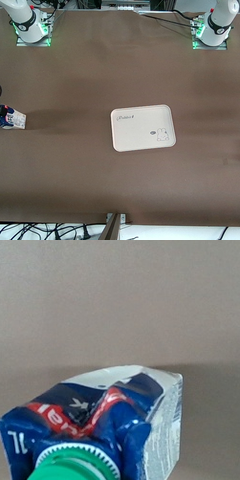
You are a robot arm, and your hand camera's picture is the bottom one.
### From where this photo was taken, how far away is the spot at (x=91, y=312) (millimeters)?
303 millimeters.

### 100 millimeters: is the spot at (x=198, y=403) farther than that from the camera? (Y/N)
Y.

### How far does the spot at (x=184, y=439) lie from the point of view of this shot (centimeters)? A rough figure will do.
32 centimeters.

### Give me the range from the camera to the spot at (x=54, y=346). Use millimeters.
314 millimeters.

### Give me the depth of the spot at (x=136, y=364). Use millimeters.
307 millimeters.

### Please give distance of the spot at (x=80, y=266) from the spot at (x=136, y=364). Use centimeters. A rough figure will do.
9 centimeters.

